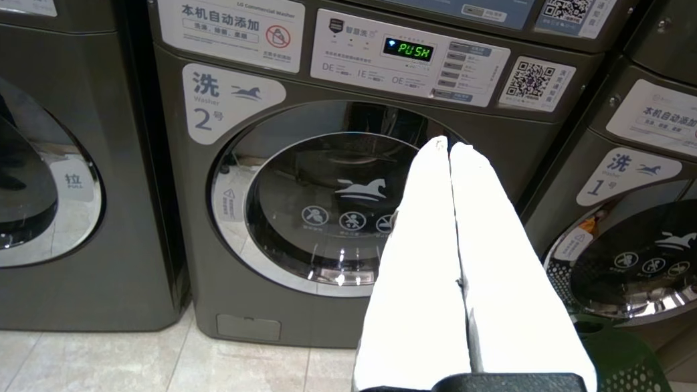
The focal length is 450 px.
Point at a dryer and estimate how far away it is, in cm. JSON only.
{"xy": [685, 191], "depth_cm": 86.3}
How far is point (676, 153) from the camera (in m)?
0.79
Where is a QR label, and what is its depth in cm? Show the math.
Location: (540, 77)
Edge pixels: (532, 109), (542, 60)
Size in pixels = sqrt((542 - 532)^2 + (109 - 60)^2) = 50 px
Real size ≈ 8.3 cm
Distance from the camera = focal length * real size / size in pixels = 450 * 8.3 / 50 = 74.7 cm
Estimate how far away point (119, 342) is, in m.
1.14
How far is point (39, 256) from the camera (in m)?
0.90
